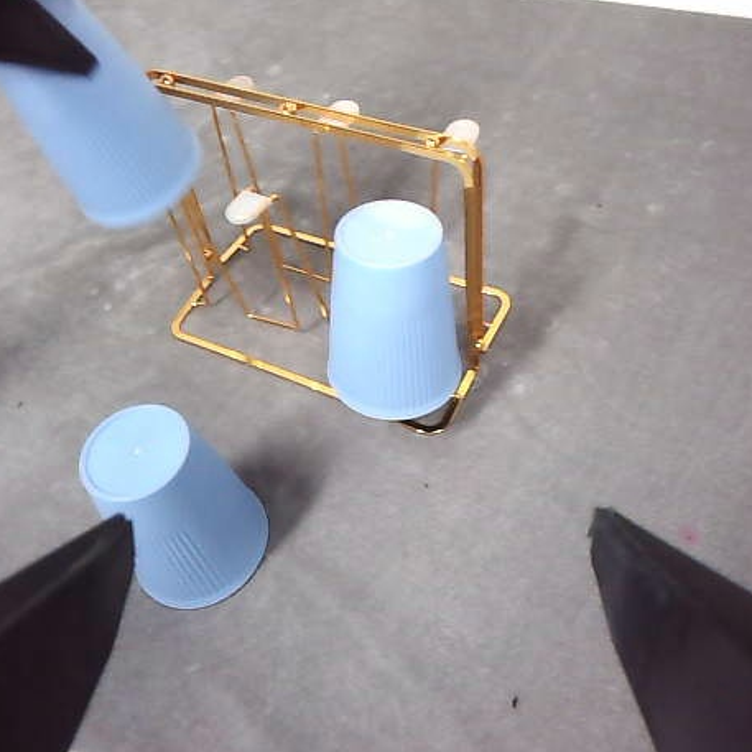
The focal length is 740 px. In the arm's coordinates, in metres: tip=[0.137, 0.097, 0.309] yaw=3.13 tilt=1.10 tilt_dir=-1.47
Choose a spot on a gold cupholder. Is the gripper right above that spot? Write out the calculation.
Gold cupholder: at (318, 122)
Going straight down, the gripper lands: below the picture
Offset right in the picture ≈ -0.048 m
Offset up in the picture ≈ 0.302 m
Picture right, in the arm's axes = (cos(yaw), sin(yaw)) = (cos(3.13), sin(3.13)) = (-1.000, 0.012)
Picture up, in the arm's axes = (-sin(yaw), cos(yaw)) = (-0.012, -1.000)
Move = offset right × picture right + offset up × picture up = -0.048 × (-1.000, 0.012) + 0.302 × (-0.012, -1.000) = (0.044, -0.303) m
Goal = tip + move = (0.137, 0.097) + (0.044, -0.303) = (0.181, -0.206) m
Length of the move = √(0.044² + (-0.303)²) = 0.306 m
Lined up (within 0.02 m)? 0.306 ≥ 0.02, so no
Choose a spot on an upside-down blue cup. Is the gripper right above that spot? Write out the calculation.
Upside-down blue cup: at (104, 122)
Going straight down, the gripper lands: below the picture
Offset right in the picture ≈ -0.144 m
Offset up in the picture ≈ 0.267 m
Picture right, in the arm's axes = (cos(yaw), sin(yaw)) = (cos(3.13), sin(3.13)) = (-1.000, 0.012)
Picture up, in the arm's axes = (-sin(yaw), cos(yaw)) = (-0.012, -1.000)
Move = offset right × picture right + offset up × picture up = -0.144 × (-1.000, 0.012) + 0.267 × (-0.012, -1.000) = (0.141, -0.269) m
Goal = tip + move = (0.137, 0.097) + (0.141, -0.269) = (0.278, -0.172) m
Length of the move = √(0.141² + (-0.269)²) = 0.304 m
Lined up (within 0.02 m)? 0.304 ≥ 0.02, so no
